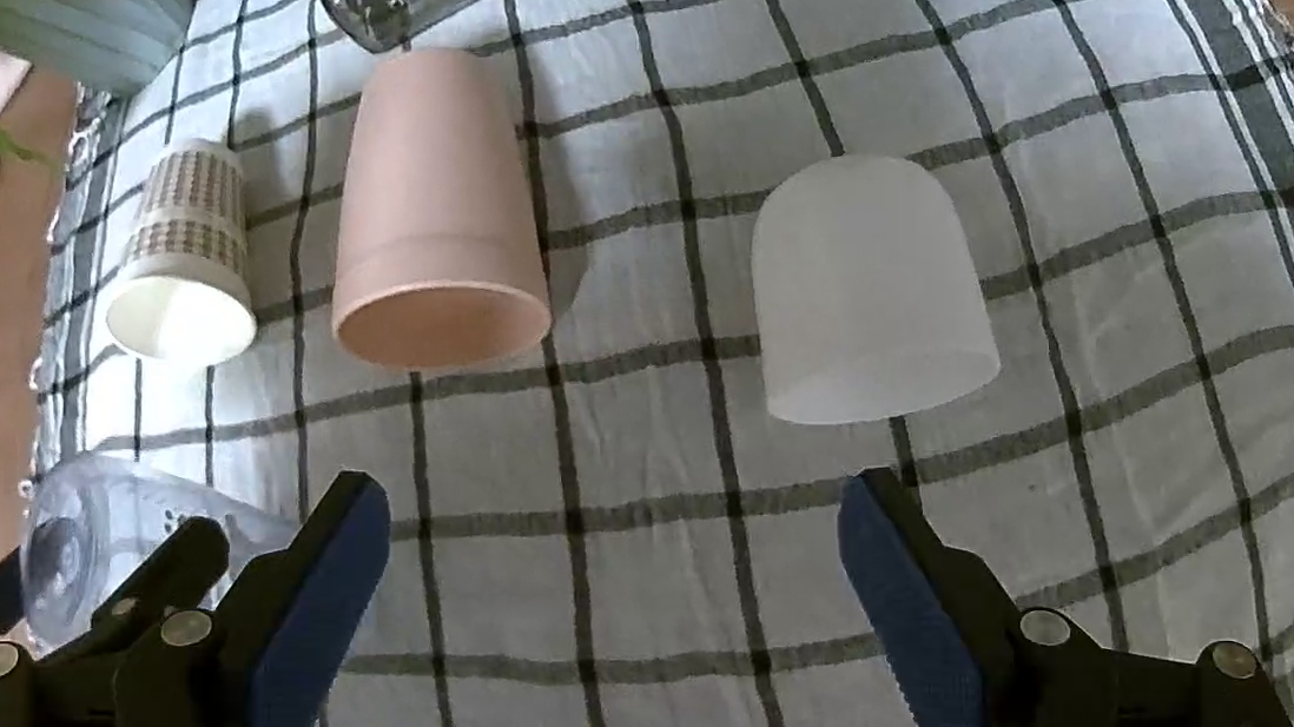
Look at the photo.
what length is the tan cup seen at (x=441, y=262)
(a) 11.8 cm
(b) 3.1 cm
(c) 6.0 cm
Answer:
a
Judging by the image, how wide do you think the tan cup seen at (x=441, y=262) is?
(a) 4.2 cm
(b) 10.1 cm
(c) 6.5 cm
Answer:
c
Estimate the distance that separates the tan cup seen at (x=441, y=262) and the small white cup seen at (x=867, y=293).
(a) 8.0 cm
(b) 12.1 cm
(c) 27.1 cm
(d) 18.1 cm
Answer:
b
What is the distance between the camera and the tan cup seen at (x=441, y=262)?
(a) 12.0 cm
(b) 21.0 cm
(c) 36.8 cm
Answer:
b
